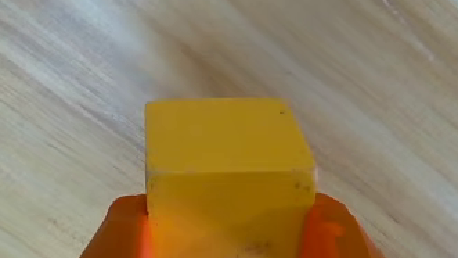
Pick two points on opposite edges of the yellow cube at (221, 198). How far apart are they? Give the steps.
Actual size ≈ 4.0 cm
Endpoints: (148, 200), (314, 197)
Size in the image = √((314 − 148)² + (200 − 197)²) = 166 px
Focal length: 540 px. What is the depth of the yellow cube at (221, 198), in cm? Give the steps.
Depth = focal length × actual size ÷ size in the image = 540 × 4.0 ÷ 166 = 13.0 cm
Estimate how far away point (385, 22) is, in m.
0.20
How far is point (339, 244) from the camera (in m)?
0.12
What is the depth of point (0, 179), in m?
0.22
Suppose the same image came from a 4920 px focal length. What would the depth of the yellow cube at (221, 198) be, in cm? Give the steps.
Depth = focal length × actual size ÷ size in the image = 4920 × 4.0 ÷ 166 = 118.6 cm
